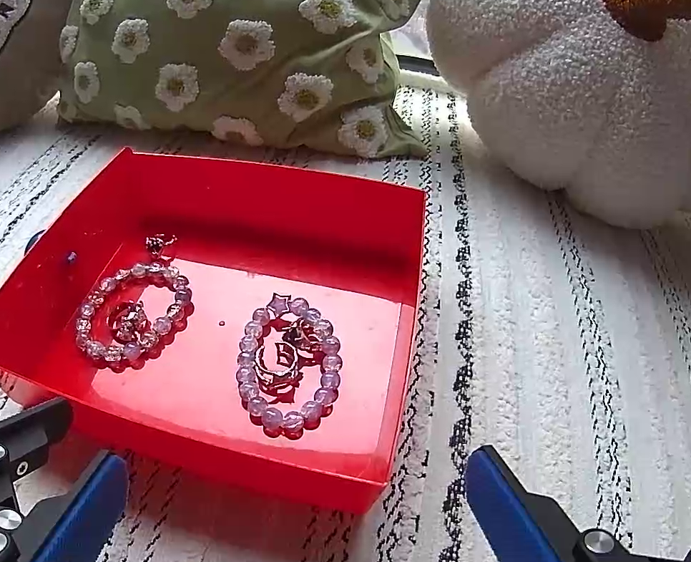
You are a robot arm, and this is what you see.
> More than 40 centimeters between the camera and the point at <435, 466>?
no
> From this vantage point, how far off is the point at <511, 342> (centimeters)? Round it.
26 centimeters
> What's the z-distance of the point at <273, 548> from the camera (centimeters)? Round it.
16 centimeters
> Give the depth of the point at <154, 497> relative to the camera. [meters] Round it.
0.17 meters
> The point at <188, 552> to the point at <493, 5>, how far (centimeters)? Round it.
42 centimeters
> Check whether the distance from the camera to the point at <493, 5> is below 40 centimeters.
yes
